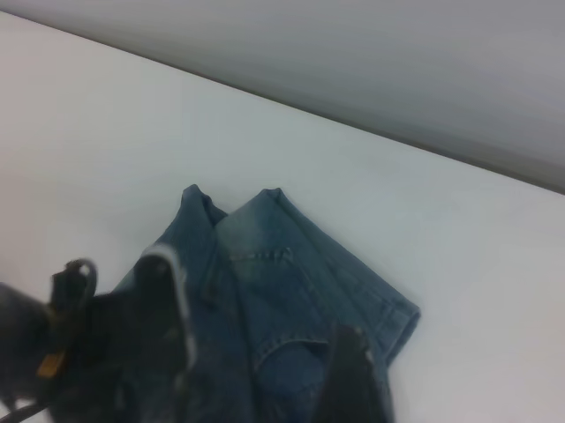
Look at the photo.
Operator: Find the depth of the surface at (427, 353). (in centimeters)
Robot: Approx. 46.2 cm.
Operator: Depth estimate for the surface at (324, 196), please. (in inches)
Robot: Approx. 21.5 in.
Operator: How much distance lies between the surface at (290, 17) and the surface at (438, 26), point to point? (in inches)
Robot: Approx. 5.8 in.
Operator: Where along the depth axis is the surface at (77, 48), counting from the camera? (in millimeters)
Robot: Approx. 702 mm.
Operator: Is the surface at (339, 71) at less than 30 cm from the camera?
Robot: No.
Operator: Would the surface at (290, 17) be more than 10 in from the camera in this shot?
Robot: Yes.
